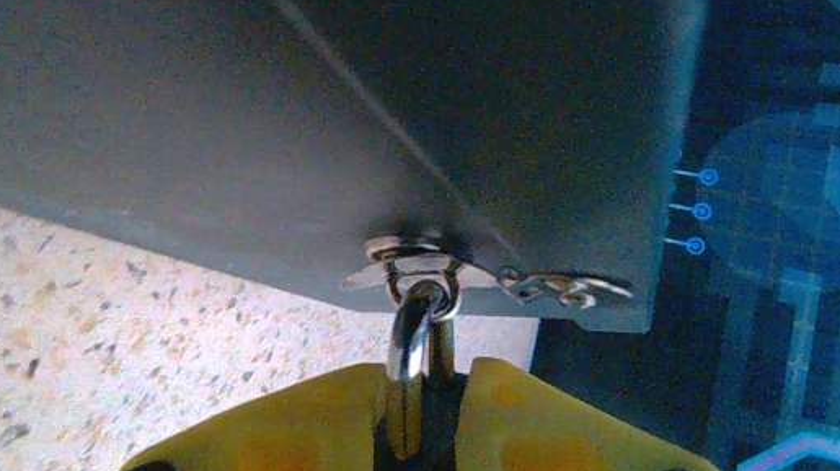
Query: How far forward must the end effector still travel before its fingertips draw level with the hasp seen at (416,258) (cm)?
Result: 0.7 centimetres
